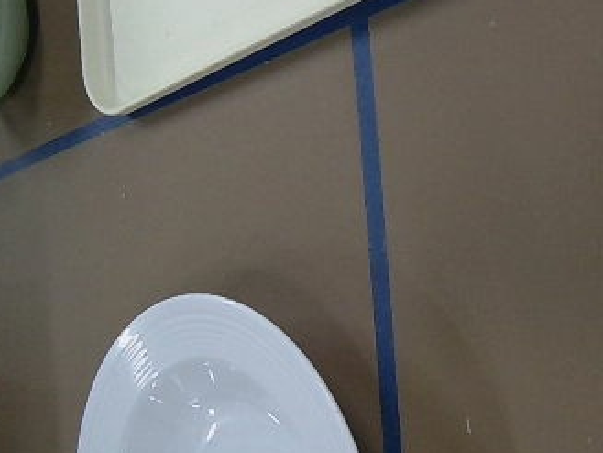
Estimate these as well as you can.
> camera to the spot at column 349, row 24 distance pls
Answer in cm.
Approximately 37.4 centimeters
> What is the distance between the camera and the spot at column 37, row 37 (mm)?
Approximately 583 millimeters
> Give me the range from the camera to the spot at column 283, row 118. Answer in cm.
Approximately 40.2 centimeters
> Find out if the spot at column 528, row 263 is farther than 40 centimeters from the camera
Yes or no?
No
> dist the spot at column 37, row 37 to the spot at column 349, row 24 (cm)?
Approximately 29.0 centimeters
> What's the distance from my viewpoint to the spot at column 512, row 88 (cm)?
Approximately 31.2 centimeters
